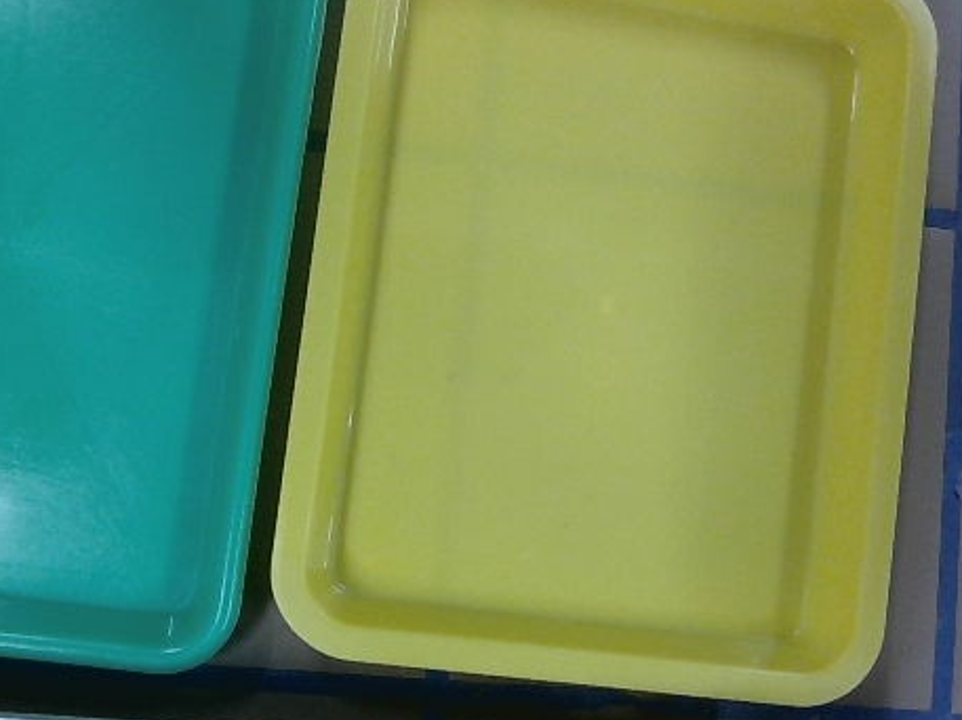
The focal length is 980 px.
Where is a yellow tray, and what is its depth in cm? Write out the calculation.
Pixel: (596, 432)
Endpoints: (311, 276), (910, 336)
Size in pixels = sqrt((910 - 311)**2 + (336 - 276)**2) = 602 px
Real size ~ 26.2 cm
Depth = focal length * real size / size in pixels = 980 * 26.2 / 602 = 42.7 cm
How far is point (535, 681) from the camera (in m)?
0.43
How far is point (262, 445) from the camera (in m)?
0.41
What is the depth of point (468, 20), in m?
0.44
